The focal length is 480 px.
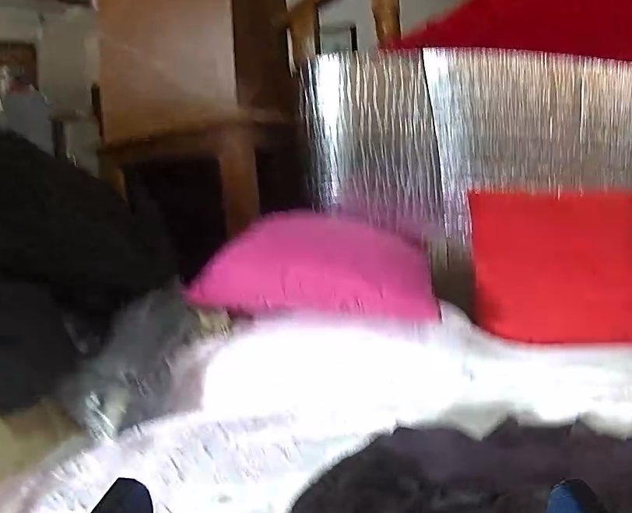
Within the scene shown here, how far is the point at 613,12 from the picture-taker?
858 mm

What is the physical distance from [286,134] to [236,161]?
201 mm

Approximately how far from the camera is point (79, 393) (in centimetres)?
61.3

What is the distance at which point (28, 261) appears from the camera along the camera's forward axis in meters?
0.56

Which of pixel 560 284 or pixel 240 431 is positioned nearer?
pixel 240 431

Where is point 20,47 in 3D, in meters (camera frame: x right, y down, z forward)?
(-3.021, -2.308, 3.911)

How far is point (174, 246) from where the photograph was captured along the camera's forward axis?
1.00 meters

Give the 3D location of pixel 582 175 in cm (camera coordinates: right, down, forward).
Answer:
(61.2, -21.5, 98.4)

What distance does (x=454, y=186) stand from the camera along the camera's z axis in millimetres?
1090

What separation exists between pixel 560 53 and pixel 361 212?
0.63 m

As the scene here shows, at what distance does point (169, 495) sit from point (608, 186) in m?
1.08

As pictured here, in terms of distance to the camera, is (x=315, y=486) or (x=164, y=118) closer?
(x=315, y=486)

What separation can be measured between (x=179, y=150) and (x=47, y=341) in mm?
571

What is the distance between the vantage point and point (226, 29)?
0.94 metres

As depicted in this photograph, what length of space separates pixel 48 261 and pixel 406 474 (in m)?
0.54

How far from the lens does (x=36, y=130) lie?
148.85 inches

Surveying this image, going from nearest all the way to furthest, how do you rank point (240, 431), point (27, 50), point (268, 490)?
1. point (268, 490)
2. point (240, 431)
3. point (27, 50)

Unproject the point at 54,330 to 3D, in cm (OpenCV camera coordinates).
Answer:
(-36.0, 8.6, 58.1)

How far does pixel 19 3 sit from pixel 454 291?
4890mm

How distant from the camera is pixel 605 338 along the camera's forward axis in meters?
0.80

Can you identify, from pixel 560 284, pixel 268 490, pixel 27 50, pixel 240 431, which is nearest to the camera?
pixel 268 490

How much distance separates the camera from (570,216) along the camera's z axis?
3.136 feet

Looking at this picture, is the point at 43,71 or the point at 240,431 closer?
the point at 240,431
